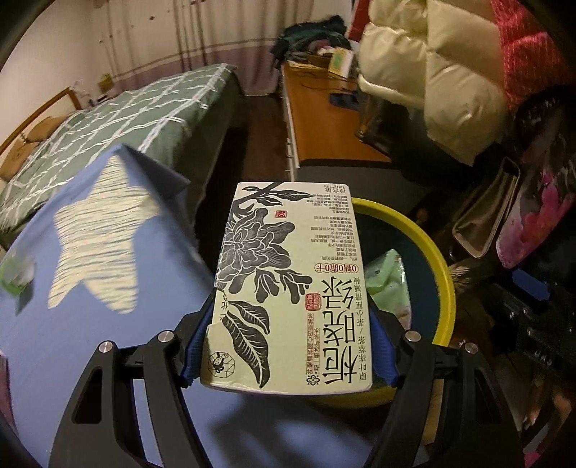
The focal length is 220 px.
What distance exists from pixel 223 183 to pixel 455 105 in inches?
55.69

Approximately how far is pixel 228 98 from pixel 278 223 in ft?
5.522

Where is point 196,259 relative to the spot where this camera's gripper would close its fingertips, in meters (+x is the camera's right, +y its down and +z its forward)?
(-0.081, -0.015, 0.058)

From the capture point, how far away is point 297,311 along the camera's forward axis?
0.088m

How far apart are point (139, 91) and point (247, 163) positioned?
127.9 cm

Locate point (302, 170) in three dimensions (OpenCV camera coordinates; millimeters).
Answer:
(43, -172, 557)

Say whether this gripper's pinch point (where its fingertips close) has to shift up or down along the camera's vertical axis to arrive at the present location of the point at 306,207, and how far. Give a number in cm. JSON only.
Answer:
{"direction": "up", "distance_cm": 5.1}

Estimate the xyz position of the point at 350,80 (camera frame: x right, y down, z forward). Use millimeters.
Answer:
(401, -981, 1094)

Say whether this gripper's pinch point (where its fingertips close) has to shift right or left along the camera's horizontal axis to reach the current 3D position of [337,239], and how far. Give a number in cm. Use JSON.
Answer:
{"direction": "right", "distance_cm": 2.5}

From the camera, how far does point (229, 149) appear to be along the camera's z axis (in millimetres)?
1674

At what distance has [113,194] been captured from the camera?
209mm

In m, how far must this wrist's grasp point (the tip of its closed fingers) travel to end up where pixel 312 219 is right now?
0.049

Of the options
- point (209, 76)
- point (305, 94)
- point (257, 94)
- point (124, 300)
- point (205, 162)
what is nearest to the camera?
point (124, 300)

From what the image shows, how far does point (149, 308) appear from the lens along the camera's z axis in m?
0.141

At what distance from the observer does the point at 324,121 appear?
68.0 centimetres

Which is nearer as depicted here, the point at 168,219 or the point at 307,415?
the point at 307,415

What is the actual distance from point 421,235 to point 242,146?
68.00 inches

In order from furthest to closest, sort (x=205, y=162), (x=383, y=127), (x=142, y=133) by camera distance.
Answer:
1. (x=205, y=162)
2. (x=142, y=133)
3. (x=383, y=127)

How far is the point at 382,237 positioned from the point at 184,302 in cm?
24.8

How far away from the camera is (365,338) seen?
0.265 feet

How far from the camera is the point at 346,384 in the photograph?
7.0 cm

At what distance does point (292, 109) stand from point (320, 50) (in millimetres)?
1148

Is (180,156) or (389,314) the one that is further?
(180,156)

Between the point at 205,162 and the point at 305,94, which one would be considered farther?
the point at 205,162

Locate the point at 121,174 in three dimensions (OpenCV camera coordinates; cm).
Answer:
(-21.8, -8.3, 22.5)

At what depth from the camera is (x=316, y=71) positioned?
1.226 metres

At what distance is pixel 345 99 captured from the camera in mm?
767
